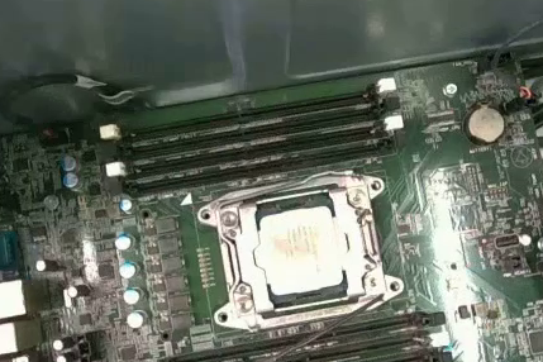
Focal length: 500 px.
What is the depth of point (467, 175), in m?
0.29
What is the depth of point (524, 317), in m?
0.28
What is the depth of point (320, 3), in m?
0.20
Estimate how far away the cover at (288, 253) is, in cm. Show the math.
Real size ≈ 8.3 cm
Opposite edges: (224, 266), (374, 236)
Apparent size = √((374 - 224)² + (266 - 236)²) = 153 px
Distance from the camera = focal length · real size / apparent size = 500 · 8.3 / 153 = 27.1 cm
